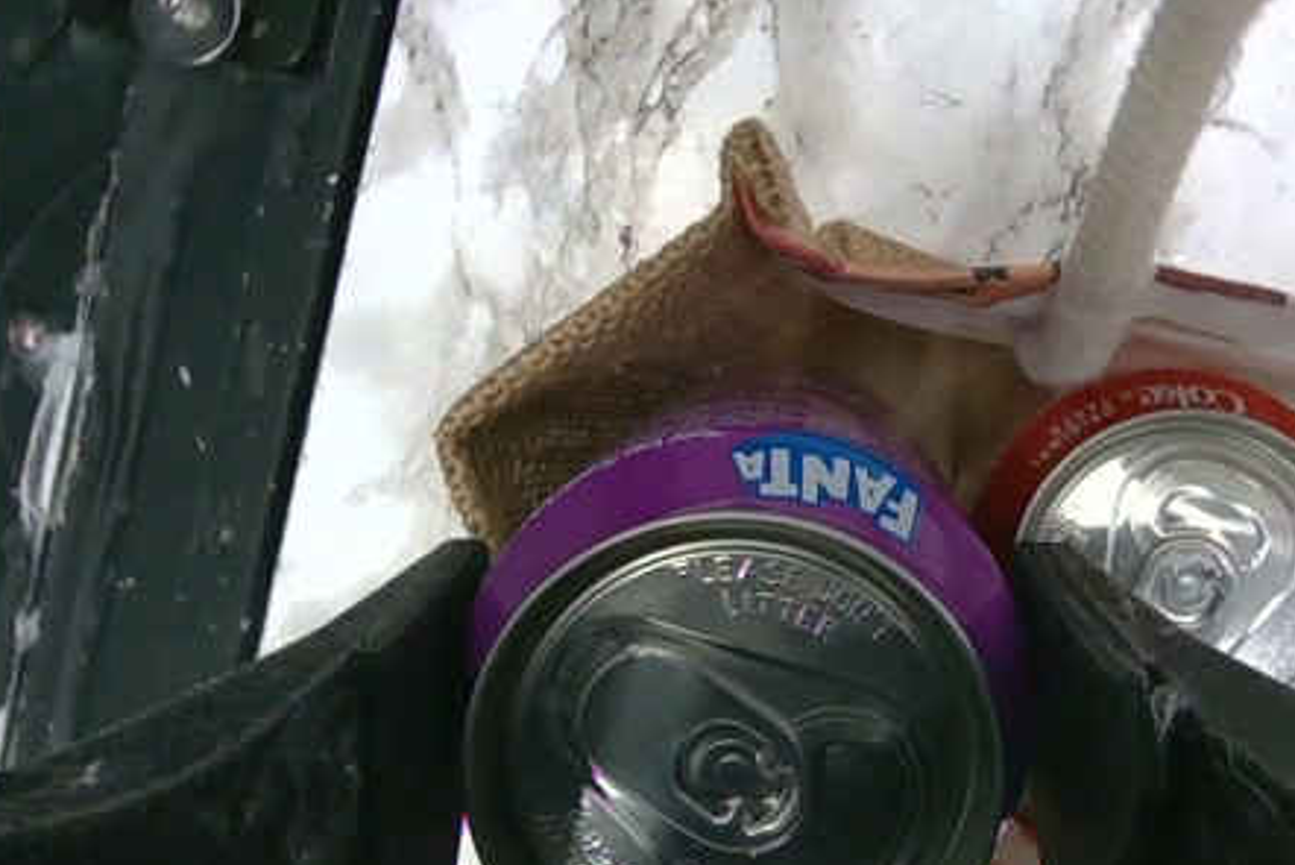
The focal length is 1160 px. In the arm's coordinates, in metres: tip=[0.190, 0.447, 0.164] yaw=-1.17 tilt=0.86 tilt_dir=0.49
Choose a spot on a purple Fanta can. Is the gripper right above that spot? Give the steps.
Purple Fanta can: at (833, 508)
Spot straight below the gripper: (755, 560)
Error right in the picture ~ 0.012 m
Error up in the picture ~ 0.010 m
Picture right, in the arm's axes = (cos(yaw), sin(yaw)) = (cos(-1.17), sin(-1.17)) = (0.390, -0.921)
Picture up, in the arm's axes = (-sin(yaw), cos(yaw)) = (0.921, 0.390)
Move = error right * picture right + error up * picture up = 0.012 * (0.390, -0.921) + 0.010 * (0.921, 0.390) = (0.014, -0.007) m
Goal = tip + move = (0.190, 0.447) + (0.014, -0.007) = (0.204, 0.440) m
Length of the move = sqrt(0.014**2 + (-0.007)**2) = 0.016 m
Lined up (within 0.02 m)? 0.016 < 0.02, so yes
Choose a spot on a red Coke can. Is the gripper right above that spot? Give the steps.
Red Coke can: at (1185, 546)
Spot straight below the gripper: (755, 560)
Error right in the picture ~ 0.061 m
Error up in the picture ~ -0.002 m
Picture right, in the arm's axes = (cos(yaw), sin(yaw)) = (cos(-1.17), sin(-1.17)) = (0.390, -0.921)
Picture up, in the arm's axes = (-sin(yaw), cos(yaw)) = (0.921, 0.390)
Move = error right * picture right + error up * picture up = 0.061 * (0.390, -0.921) + (-0.002) * (0.921, 0.390) = (0.022, -0.057) m
Goal = tip + move = (0.190, 0.447) + (0.022, -0.057) = (0.212, 0.390) m
Length of the move = sqrt(0.022**2 + (-0.057)**2) = 0.061 m
Lined up (within 0.02 m)? 0.061 >= 0.02, so no
